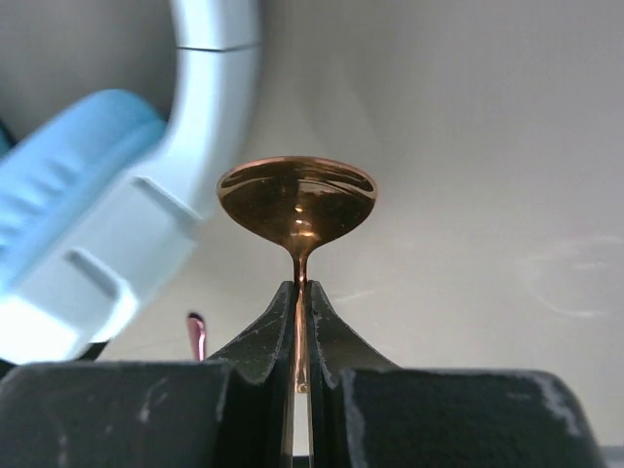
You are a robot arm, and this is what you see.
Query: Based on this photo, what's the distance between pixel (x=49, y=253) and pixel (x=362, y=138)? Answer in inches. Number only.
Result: 4.2
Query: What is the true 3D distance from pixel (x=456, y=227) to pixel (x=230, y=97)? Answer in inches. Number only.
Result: 4.2
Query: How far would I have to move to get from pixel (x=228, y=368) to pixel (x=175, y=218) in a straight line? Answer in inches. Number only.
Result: 3.2
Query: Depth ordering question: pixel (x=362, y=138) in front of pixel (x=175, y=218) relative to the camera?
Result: no
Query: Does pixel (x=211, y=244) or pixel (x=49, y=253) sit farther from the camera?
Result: pixel (x=211, y=244)
